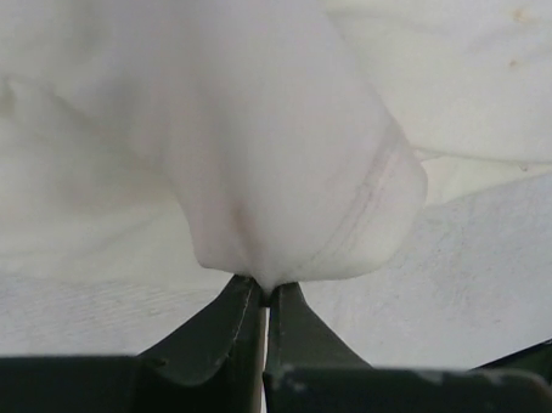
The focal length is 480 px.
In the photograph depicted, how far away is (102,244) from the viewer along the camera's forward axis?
20.8cm

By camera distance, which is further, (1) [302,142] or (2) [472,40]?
(2) [472,40]

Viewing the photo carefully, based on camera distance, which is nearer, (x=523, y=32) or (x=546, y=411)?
(x=546, y=411)

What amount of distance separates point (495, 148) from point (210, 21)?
18.7 cm

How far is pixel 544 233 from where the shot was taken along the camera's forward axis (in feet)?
1.071

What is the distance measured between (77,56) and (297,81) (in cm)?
7.3

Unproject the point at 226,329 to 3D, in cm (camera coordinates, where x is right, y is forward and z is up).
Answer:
(-0.9, 8.9, -2.3)

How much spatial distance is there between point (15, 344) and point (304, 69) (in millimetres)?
183

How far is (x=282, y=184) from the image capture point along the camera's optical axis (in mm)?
136

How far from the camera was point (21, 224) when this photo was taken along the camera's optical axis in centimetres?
19.0

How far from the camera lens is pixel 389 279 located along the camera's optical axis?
0.293m

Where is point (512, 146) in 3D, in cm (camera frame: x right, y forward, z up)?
(13.3, 26.6, 3.4)

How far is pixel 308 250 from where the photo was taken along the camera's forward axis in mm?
137

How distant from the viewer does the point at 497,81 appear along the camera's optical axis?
0.776 feet

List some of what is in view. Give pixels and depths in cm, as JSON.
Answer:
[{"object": "cloth", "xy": [264, 129], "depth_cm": 13.8}]

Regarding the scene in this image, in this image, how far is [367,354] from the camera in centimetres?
32.9

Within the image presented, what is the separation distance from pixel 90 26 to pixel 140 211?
0.081 metres

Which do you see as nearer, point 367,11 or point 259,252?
point 259,252
